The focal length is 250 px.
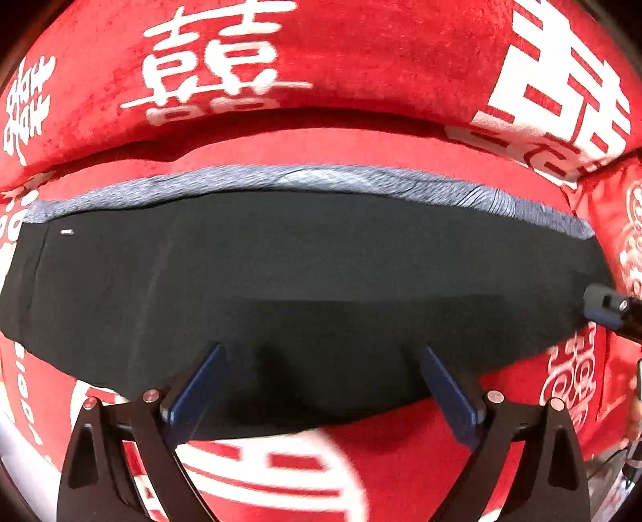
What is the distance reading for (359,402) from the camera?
14.4 cm

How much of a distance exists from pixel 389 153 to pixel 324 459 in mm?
270

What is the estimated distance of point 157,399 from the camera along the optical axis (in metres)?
0.063

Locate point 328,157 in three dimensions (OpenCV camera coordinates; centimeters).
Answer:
(0.5, -11.0, 21.7)

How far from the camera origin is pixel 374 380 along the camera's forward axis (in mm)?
147

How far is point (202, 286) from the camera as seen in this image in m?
0.161

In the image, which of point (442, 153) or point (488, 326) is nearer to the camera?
point (488, 326)

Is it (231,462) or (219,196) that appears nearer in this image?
(231,462)

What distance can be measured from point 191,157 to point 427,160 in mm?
257

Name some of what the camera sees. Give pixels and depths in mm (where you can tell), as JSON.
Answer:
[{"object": "grey waistband", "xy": [329, 181], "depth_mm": 171}, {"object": "red cushion", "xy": [626, 225]}, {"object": "black pants", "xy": [297, 281], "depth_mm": 163}]

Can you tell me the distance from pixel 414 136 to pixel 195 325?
0.280 meters

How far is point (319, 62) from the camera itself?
155 mm

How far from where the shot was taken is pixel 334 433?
0.459ft

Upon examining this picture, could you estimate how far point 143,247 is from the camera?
0.171m

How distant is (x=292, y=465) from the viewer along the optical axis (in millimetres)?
131

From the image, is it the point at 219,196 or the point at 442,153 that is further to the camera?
the point at 442,153

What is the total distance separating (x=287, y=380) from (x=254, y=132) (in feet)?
0.790

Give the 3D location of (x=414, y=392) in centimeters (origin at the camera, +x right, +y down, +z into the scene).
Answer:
(6.2, 8.0, 14.6)
